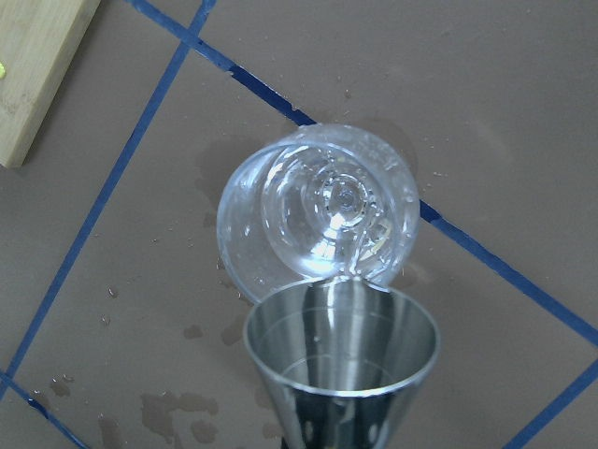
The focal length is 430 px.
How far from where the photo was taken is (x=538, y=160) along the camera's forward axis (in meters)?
0.300

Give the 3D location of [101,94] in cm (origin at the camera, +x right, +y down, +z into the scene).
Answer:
(-17.1, -11.4, 37.4)

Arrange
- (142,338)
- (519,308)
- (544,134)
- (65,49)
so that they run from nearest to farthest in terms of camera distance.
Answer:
(544,134) → (519,308) → (65,49) → (142,338)

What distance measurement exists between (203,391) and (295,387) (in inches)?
10.37

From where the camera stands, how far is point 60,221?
0.407 meters

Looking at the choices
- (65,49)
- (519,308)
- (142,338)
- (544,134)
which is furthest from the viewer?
(142,338)

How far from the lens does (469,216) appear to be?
31.8 centimetres

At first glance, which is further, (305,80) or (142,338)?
(142,338)

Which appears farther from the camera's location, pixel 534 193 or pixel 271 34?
pixel 271 34

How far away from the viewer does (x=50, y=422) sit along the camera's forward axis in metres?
0.454

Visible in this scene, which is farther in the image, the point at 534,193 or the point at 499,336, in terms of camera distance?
the point at 499,336

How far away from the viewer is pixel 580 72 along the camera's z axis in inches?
11.25

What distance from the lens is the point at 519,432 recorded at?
0.334 metres

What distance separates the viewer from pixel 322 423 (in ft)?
0.560

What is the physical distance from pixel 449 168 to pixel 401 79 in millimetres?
74

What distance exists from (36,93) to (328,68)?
0.823 ft

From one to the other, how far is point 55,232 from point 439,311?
35.2 centimetres

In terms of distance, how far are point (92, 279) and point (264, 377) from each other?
29.3 centimetres

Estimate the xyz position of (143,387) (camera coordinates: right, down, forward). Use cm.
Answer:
(-15.0, 15.4, 41.6)

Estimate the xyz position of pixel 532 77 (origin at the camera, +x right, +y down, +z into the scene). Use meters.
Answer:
(0.157, -0.101, 0.293)

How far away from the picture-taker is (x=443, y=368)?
340mm

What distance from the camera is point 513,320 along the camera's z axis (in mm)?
322

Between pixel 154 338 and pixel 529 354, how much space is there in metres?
0.316
